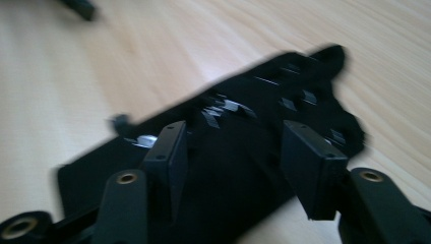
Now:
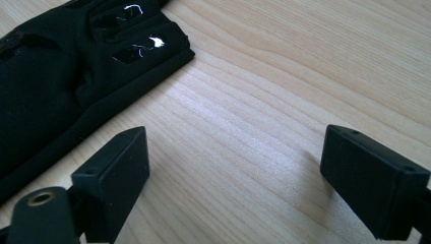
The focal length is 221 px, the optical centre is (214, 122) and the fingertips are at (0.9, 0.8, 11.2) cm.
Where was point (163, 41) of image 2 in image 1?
[343, 136]
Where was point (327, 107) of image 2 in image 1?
out of view
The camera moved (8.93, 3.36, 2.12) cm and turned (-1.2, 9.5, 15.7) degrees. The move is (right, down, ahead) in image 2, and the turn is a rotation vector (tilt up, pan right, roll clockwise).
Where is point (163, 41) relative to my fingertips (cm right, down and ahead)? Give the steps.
Same point in image 1: (343, 136)
Lens distortion: small
With the camera's turn undone = (343, 136) rotated by (1.2, -9.5, -15.7) degrees = (297, 103)
Disparity in x = 297 − 163 = 134 px
Pixels from centre = 297 − 214 = 83 px
Depth = (focal length × move right − pixels from centre × move ahead) ÷ disparity = (221 × 8.93 − 83 × 2.12) ÷ 134 = (1973.53 − 175.96) ÷ 134 = 1797.57 ÷ 134 = 13.4 cm
Right of the camera = (x − centre x) × depth ÷ focal length = (163 − 214) × 13.4 ÷ 221 = -3.1 cm
Down from the camera = (y − centre y) × depth ÷ focal length = (41 − 122) × 13.4 ÷ 221 = -4.9 cm
Offset = (right, down, depth) − fingertips = (-3.1, -4.9, 13.4) − (0.9, 0.8, 11.2) = (-4.0, -5.7, 2.2) cm
Is that point where the fingertips would close? no
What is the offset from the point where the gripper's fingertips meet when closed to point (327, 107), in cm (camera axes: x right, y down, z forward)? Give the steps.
Same point in image 1: out of view, so can't triangulate
Depth by eye ≈ 12.2 cm
Right of the camera = (x − centre x) × depth ÷ focal length = (327 − 214) × 12.2 ÷ 221 = 6.2 cm
Down from the camera = (y − centre y) × depth ÷ focal length = (107 − 122) × 12.2 ÷ 221 = -0.8 cm
Offset = (right, down, depth) − fingertips = (6.2, -0.8, 12.2) − (0.9, 0.8, 11.2) = (5.3, -1.6, 1.0) cm
Is that point where the fingertips would close? no
